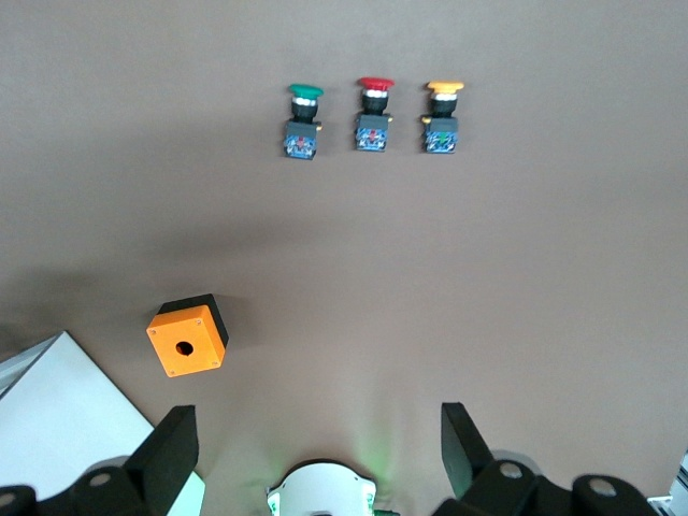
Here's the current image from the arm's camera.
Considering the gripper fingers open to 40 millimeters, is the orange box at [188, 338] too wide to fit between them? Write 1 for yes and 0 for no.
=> 1
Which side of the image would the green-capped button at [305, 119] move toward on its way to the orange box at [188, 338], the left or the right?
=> Left.
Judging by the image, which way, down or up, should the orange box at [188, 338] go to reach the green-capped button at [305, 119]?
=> Up.
